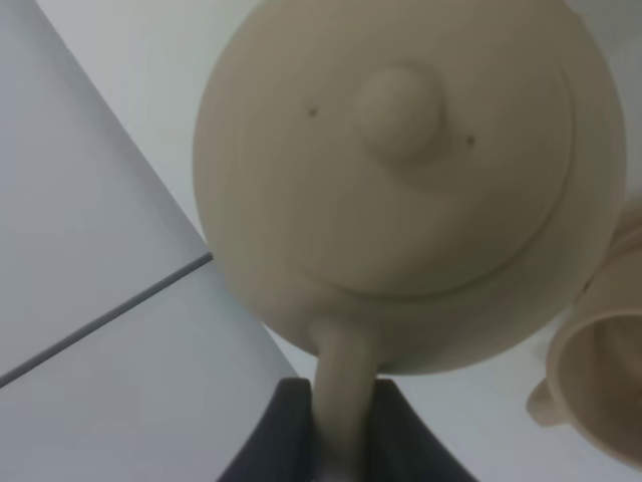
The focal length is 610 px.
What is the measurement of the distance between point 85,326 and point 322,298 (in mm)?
262

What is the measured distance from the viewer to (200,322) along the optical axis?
345 millimetres

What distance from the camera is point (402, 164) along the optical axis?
0.10 metres

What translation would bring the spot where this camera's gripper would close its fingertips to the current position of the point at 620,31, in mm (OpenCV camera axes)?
(75, -87, 40)

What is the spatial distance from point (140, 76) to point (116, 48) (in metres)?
0.02

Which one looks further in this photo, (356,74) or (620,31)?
(620,31)

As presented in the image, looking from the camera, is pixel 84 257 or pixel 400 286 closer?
pixel 400 286

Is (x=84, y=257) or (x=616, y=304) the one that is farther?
(x=84, y=257)

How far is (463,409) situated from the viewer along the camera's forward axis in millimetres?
272

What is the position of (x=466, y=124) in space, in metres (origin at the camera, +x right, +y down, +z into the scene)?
(0.023, -0.020, 0.101)

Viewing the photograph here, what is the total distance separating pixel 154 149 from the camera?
1.069 ft

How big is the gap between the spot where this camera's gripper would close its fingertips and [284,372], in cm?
22.9

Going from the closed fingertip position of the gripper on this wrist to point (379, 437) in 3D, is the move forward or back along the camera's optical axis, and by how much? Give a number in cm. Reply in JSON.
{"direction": "back", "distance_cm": 2.8}

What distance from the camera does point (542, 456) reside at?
0.26 meters

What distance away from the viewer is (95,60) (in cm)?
31.9

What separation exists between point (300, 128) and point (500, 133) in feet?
0.11

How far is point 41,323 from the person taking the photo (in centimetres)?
32.5

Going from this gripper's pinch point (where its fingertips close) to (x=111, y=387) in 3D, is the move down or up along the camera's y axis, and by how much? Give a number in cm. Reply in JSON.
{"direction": "down", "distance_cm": 4.4}

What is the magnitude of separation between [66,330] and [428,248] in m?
0.28

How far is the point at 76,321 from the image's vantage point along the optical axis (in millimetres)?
329

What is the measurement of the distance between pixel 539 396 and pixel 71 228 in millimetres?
262

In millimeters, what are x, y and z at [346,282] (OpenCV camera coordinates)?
(3, 6, 102)

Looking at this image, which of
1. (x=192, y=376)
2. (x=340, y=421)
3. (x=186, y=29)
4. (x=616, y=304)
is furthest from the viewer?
(x=192, y=376)

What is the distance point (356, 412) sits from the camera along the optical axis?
9.9 cm

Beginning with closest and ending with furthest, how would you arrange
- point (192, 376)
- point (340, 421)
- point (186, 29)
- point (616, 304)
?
point (340, 421) → point (616, 304) → point (186, 29) → point (192, 376)

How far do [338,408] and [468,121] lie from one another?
0.05 meters

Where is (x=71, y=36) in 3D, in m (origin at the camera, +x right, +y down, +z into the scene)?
(-0.133, -0.109, 0.321)
